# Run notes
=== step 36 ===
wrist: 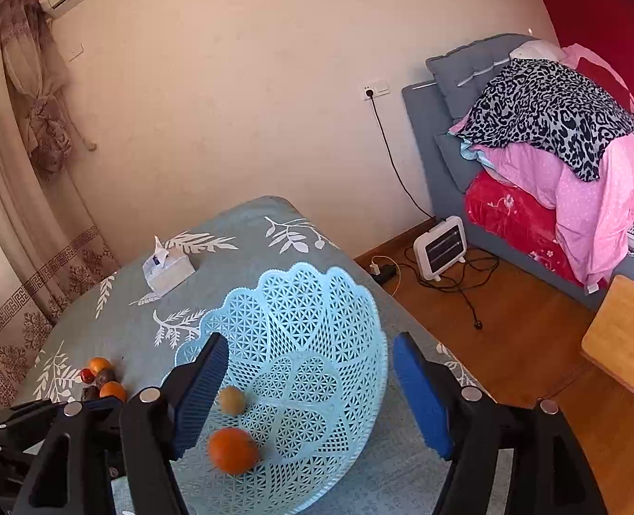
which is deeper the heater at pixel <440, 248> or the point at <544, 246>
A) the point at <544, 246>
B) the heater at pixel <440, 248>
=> B)
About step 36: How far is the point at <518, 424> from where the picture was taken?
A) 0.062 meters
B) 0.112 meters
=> A)
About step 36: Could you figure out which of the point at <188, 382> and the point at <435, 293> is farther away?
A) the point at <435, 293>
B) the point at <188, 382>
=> A)
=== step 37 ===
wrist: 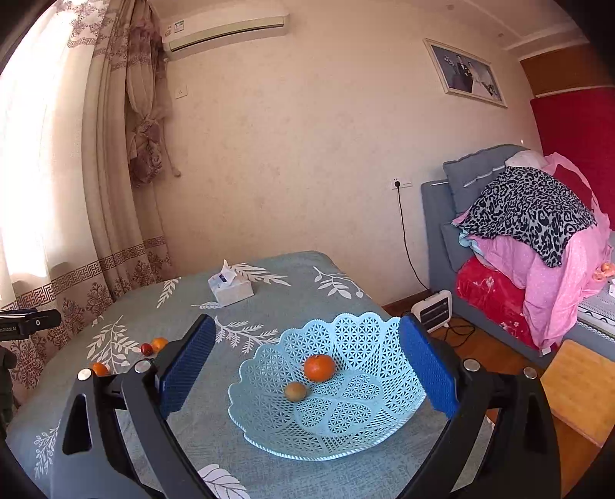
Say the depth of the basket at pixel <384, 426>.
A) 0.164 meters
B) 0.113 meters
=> A)
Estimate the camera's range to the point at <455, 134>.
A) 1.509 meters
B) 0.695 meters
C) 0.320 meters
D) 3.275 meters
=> A)
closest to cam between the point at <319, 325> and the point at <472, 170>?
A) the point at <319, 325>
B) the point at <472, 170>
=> A)
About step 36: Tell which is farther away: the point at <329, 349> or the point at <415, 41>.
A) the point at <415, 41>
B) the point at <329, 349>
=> A)
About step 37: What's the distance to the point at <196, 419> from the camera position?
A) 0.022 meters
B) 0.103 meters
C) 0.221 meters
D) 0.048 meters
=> C)
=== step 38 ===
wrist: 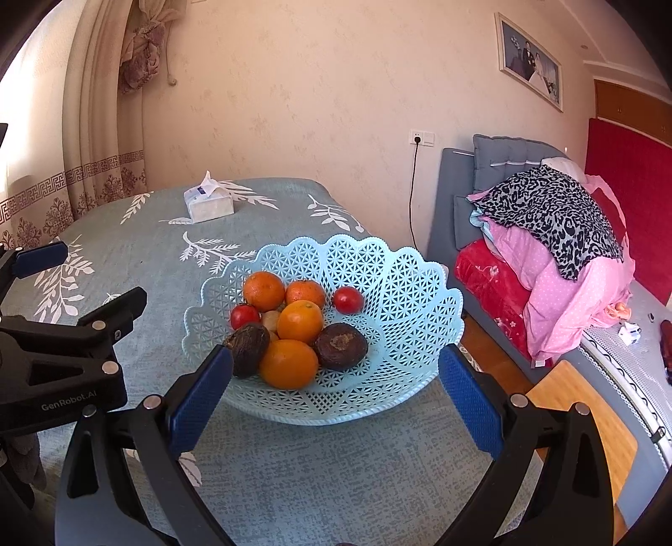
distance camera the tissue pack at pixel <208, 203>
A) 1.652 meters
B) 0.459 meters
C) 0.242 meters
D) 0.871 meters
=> B)
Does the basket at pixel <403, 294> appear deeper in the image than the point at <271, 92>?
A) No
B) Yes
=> A)
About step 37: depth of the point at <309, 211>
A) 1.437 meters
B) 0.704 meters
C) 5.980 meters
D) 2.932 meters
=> A)
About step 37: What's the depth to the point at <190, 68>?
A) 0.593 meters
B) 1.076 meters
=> B)
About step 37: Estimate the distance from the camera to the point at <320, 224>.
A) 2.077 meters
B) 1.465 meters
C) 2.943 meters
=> B)
